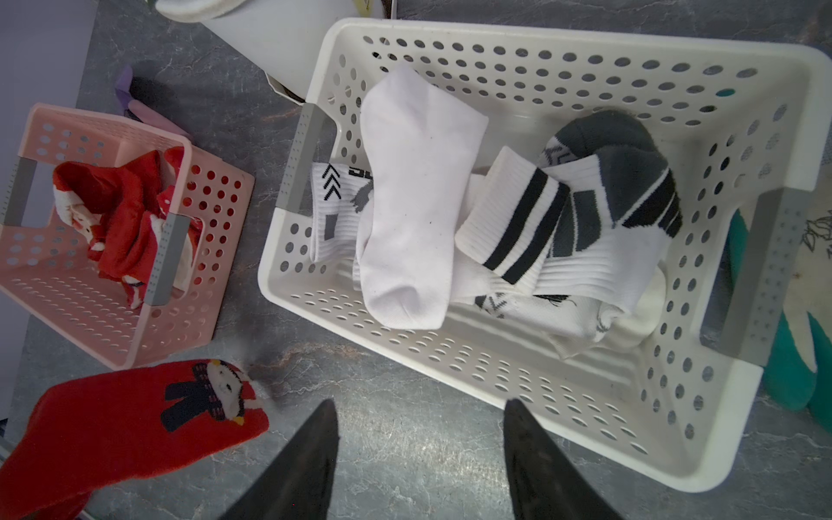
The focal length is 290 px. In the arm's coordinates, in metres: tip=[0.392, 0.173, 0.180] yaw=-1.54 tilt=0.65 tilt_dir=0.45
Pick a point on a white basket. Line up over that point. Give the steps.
White basket: at (540, 396)
Spot straight below the gripper: (472, 344)
Offset right in the image ≈ 0.046 m
Offset up in the image ≈ -0.022 m
Image right, in the arm's axes = (cos(yaw), sin(yaw)) = (cos(-1.54), sin(-1.54)) = (0.031, -1.000)
Image up, in the arm's axes = (-sin(yaw), cos(yaw)) = (1.000, 0.031)
Move = offset right · image right + offset up · image up = 0.046 · (0.031, -1.000) + (-0.022) · (1.000, 0.031) = (-0.021, -0.047) m
New position = tip + move = (0.392, 0.173) + (-0.021, -0.047) = (0.371, 0.126) m
Length of the move = √((-0.021)² + (-0.047)²) = 0.051 m
Lined up before the move (within 0.02 m)? 0.051 ≥ 0.02, so no
